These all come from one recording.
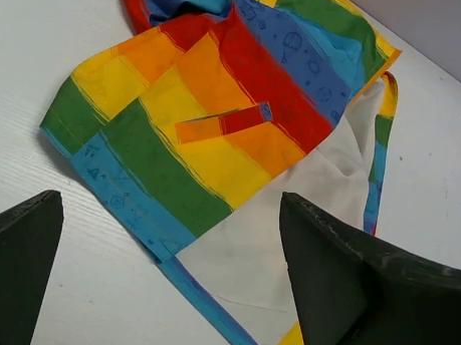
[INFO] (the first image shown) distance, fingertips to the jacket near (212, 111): 13 in.
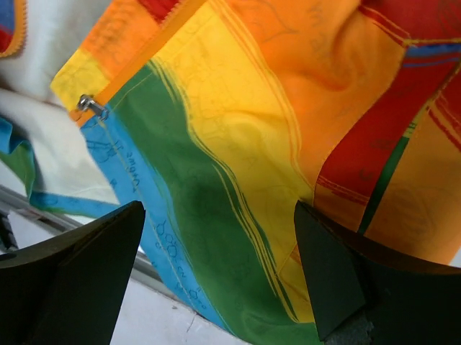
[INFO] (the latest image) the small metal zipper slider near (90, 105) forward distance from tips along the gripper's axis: 3 in.
